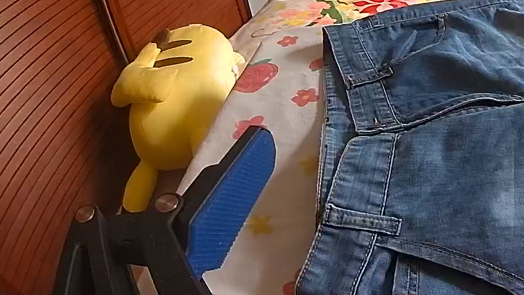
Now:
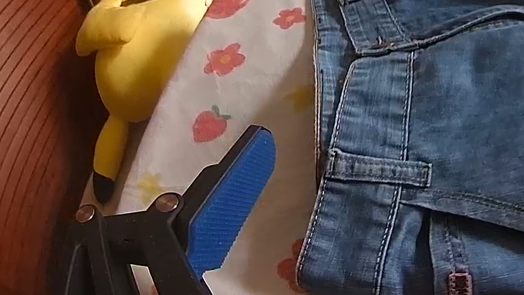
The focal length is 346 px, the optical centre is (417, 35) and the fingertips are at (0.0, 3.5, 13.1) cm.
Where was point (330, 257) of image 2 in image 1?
[321, 279]
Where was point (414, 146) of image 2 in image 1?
[390, 206]
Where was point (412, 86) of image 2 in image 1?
[393, 160]
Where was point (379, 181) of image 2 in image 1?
[360, 229]
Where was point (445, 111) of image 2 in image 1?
[418, 181]
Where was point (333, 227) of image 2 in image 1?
[324, 259]
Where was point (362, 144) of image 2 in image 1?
[350, 202]
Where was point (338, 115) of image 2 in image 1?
[334, 180]
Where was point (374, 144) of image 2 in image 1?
[359, 202]
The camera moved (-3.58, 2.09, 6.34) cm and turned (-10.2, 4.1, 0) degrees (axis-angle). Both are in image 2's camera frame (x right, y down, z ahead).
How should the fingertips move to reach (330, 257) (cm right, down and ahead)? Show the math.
Same point in image 1: (321, 279)
Lens distortion: too large to triangulate
Depth ~ 13.9 cm
Right of the camera ~ -4.2 cm
Down from the camera ~ 10.8 cm
Offset = (right, down, depth) - fingertips = (-4.2, 10.8, 13.9) - (0.0, 3.5, 13.1) = (-4.2, 7.3, 0.8) cm
Between the fingers? no
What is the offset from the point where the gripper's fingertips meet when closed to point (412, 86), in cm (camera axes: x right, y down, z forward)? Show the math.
Same point in image 1: (393, 160)
Lens distortion: small
Corrected for the turn = (393, 160) rotated by (10.2, -4.1, 0) degrees = (370, 95)
Disparity in x = 370 - 412 = -42 px
Pixels from centre = 370 - 417 = -47 px
Depth = (focal length * move right - pixels from centre * move ahead) / disparity = (346 * (-3.58) - (-47) * 6.34) / (-42) = (-1238.68 - (-297.98)) / (-42) = -940.7 / (-42) = 22.4 cm
Right of the camera = (x - centre x) * depth / focal length = (412 - 417) * 22.4 / 346 = -0.3 cm
Down from the camera = (y - centre y) * depth / focal length = (86 - 35) * 22.4 / 346 = 3.3 cm
Offset = (right, down, depth) - fingertips = (-0.3, 3.3, 22.4) - (0.0, 3.5, 13.1) = (-0.3, -0.2, 9.3) cm
Between the fingers? no
